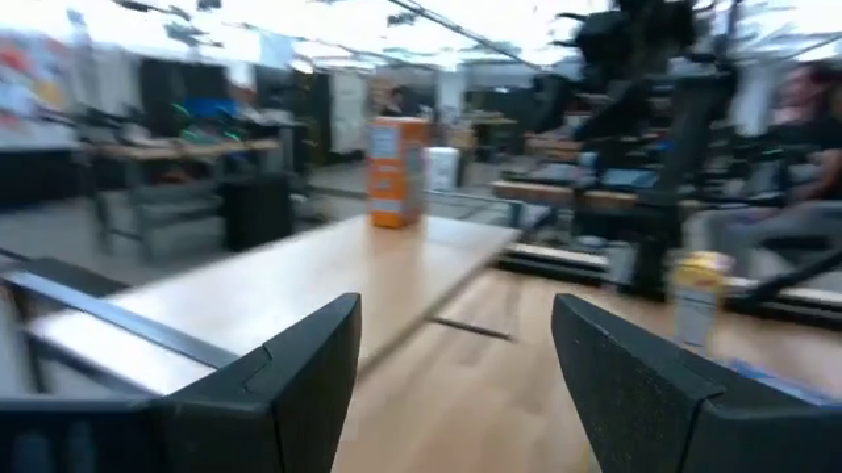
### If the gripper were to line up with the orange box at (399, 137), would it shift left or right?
Left!

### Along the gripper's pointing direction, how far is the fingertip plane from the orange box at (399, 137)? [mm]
That'd be 374 mm.

